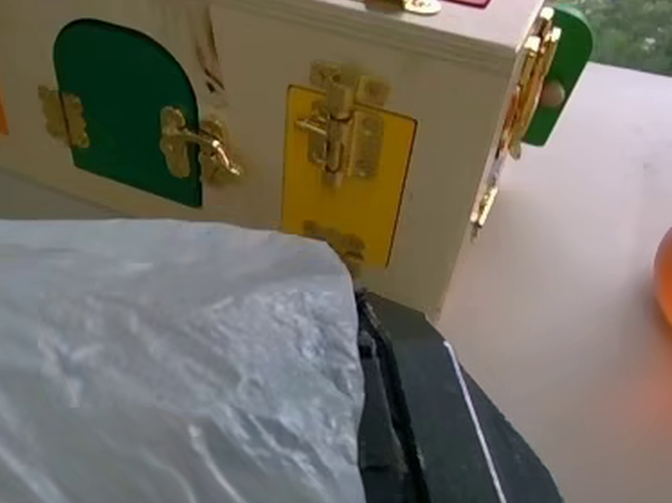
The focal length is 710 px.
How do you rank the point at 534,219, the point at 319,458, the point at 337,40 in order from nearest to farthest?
the point at 319,458 < the point at 337,40 < the point at 534,219

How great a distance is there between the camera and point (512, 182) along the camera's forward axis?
0.359m

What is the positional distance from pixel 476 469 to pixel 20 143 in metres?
0.291

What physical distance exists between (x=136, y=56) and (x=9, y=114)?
0.083 meters

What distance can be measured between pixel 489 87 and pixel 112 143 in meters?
0.151

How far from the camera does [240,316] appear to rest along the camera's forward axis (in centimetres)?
7.4

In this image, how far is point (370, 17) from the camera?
21.0cm

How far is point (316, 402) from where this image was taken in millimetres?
66

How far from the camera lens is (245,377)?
2.63 inches

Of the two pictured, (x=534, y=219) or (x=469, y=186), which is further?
(x=534, y=219)

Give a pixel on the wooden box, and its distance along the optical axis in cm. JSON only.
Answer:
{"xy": [199, 64], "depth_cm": 24.0}

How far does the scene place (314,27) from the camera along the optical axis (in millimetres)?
217

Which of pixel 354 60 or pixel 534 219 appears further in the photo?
pixel 534 219

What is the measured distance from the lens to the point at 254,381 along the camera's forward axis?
0.218ft

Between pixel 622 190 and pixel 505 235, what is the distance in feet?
0.257

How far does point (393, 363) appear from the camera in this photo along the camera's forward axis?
0.235 ft

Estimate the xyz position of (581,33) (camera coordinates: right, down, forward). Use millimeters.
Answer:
(95, -85, 289)

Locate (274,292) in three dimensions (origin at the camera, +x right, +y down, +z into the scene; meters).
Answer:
(-0.007, 0.005, 0.079)
